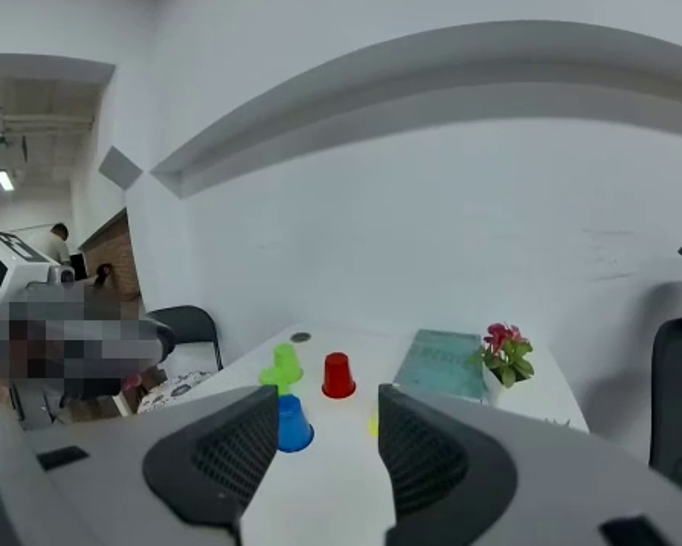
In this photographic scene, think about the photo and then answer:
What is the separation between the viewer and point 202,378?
993 millimetres

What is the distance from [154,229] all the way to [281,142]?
0.790 meters

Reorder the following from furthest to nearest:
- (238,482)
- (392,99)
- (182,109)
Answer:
1. (182,109)
2. (392,99)
3. (238,482)

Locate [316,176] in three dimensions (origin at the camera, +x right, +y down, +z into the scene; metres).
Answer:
(-0.071, -0.293, 0.665)

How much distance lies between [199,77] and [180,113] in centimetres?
16.0

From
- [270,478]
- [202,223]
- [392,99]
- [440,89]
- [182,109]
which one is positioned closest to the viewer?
[270,478]

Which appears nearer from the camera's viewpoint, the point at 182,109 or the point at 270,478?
the point at 270,478

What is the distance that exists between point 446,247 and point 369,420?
1.409ft

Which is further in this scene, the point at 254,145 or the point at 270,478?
the point at 254,145

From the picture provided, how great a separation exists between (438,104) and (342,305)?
2.042 ft

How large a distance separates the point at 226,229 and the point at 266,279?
0.953 feet

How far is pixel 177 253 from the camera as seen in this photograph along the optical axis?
1.035 meters

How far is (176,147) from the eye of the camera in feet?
2.337

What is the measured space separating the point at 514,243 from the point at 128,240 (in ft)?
8.757

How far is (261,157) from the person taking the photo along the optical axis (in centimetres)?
73.6

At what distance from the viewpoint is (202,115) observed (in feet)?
2.013

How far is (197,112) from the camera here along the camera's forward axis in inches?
24.49

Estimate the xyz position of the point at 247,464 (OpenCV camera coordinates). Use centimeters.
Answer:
(-3.7, 7.9, 7.4)

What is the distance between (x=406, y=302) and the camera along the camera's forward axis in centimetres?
63.4

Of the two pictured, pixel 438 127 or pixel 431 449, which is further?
pixel 438 127

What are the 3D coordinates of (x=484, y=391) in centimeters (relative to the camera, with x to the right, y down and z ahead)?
(26.6, 21.5, 36.5)

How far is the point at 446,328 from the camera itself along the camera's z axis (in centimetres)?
59.9

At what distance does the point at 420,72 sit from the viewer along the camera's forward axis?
0.464m
